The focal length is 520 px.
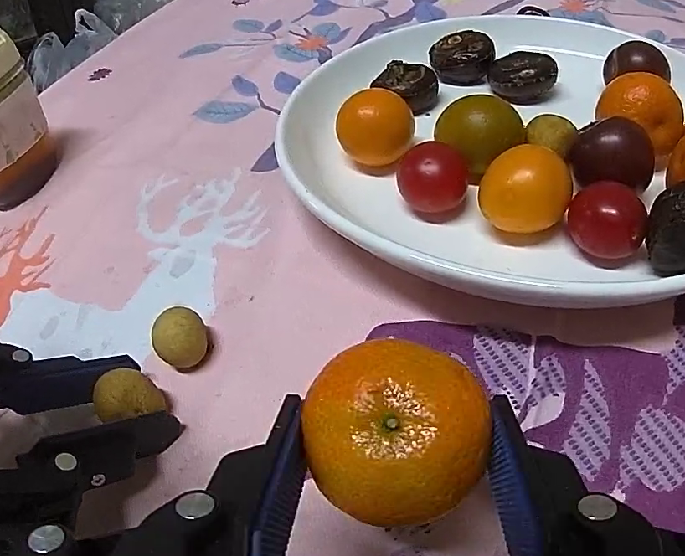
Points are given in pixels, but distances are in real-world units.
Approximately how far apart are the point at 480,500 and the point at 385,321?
7.4 centimetres

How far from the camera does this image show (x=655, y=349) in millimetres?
158

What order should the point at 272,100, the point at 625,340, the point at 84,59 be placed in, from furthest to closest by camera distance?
1. the point at 84,59
2. the point at 272,100
3. the point at 625,340

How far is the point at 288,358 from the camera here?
7.41 inches

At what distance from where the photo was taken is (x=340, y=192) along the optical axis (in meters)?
0.23

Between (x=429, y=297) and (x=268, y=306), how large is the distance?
6.4 cm

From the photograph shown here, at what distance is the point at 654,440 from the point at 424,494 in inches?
3.56

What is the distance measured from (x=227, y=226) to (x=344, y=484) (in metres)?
0.17

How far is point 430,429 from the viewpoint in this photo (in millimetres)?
101

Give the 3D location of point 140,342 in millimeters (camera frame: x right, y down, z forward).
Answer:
(-88, 28, 210)

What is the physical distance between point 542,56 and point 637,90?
85 mm

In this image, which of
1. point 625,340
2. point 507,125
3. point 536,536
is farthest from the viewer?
point 507,125

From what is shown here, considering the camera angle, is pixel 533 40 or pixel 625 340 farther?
pixel 533 40

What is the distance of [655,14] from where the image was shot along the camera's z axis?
0.35 m

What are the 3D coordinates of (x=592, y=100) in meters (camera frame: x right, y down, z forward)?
(0.144, -0.105, 0.263)

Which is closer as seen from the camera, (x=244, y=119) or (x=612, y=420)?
(x=612, y=420)

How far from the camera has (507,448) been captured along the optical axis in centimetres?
9.5

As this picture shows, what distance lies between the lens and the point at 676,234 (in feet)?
0.47

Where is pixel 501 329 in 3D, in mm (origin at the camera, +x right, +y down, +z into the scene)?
(57, 19, 179)

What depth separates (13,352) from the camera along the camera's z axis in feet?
0.54

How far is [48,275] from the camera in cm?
25.3

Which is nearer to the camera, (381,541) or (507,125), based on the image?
(381,541)
